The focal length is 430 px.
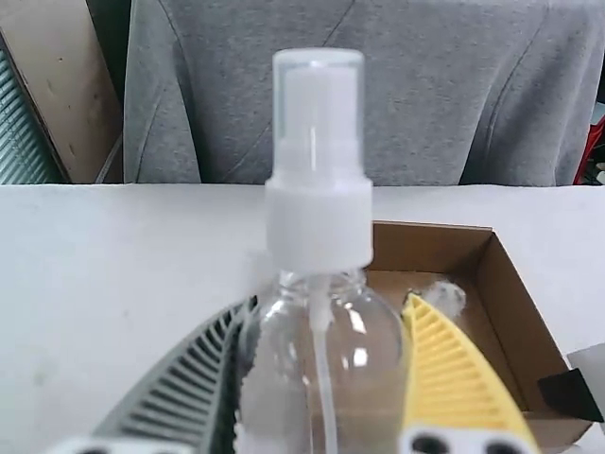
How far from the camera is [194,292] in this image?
12.50 inches

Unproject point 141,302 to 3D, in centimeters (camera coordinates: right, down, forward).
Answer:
(-10.8, 5.6, 30.6)

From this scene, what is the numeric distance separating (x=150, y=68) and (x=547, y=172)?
1.467 ft

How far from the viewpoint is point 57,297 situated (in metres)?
0.301

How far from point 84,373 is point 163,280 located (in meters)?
0.082

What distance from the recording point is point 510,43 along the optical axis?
424mm

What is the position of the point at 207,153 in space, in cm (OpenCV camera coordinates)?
(-8.9, -7.2, 44.5)

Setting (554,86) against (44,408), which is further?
(554,86)

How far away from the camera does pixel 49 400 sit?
0.822 ft

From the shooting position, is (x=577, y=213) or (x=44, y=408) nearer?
(x=44, y=408)

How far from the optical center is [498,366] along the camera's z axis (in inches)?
11.77

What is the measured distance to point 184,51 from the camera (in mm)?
367

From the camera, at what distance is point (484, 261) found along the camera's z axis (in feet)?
1.147

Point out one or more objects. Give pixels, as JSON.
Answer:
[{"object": "clear bottle", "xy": [321, 359]}]

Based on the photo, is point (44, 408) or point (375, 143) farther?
point (375, 143)

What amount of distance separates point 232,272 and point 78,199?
15.7cm

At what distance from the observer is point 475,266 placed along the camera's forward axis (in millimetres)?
361

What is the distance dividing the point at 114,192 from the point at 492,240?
1.066 ft
